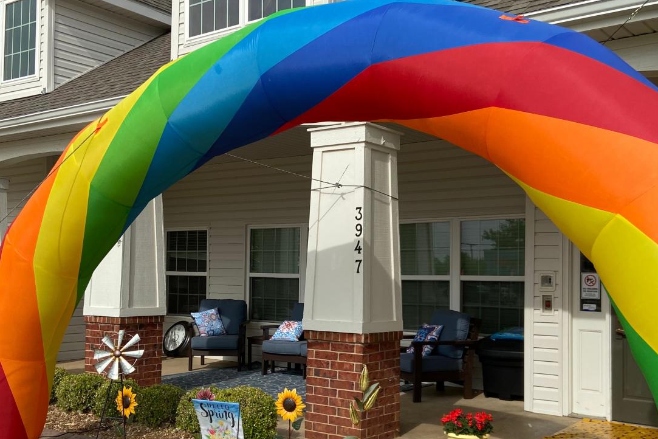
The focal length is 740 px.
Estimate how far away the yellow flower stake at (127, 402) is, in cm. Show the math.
Edge pixels: (126, 387), (126, 417)
Real size ≈ 23.8 cm
Size in the image = 417 − 387 = 30 px
Depth = focal length × real size ÷ size in the image = 740 × 23.8 ÷ 30 = 587.1 cm
